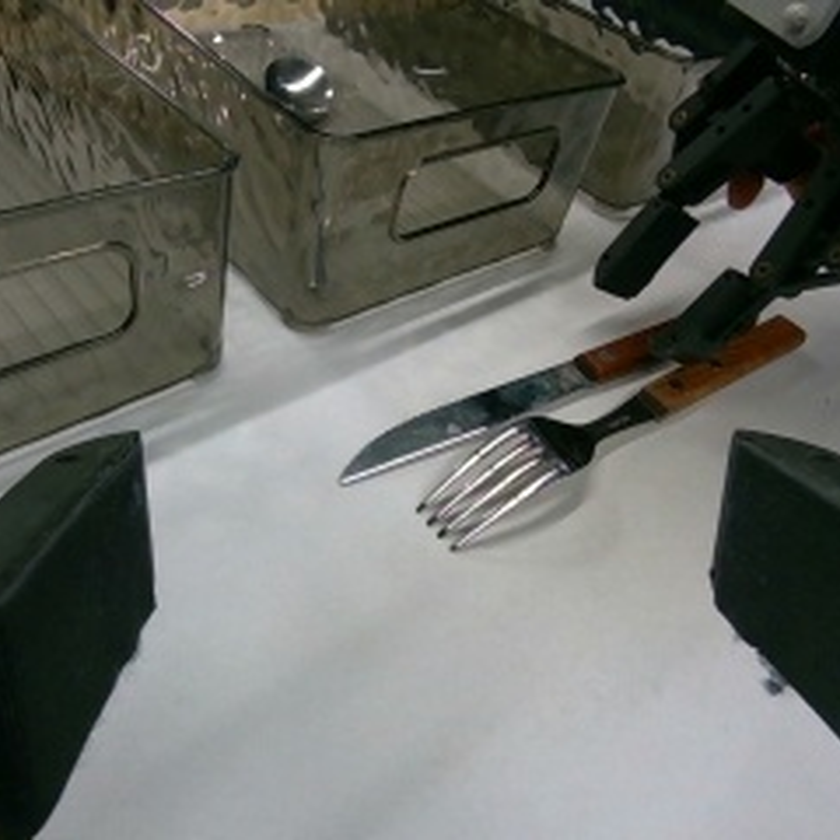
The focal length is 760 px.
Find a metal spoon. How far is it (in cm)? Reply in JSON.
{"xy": [299, 85], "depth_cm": 38.2}
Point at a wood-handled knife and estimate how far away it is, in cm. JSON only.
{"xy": [607, 362], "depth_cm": 28.2}
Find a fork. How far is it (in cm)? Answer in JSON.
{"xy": [540, 449], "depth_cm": 23.7}
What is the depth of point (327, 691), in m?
0.188
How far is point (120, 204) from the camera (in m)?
0.189
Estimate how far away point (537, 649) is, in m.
0.206
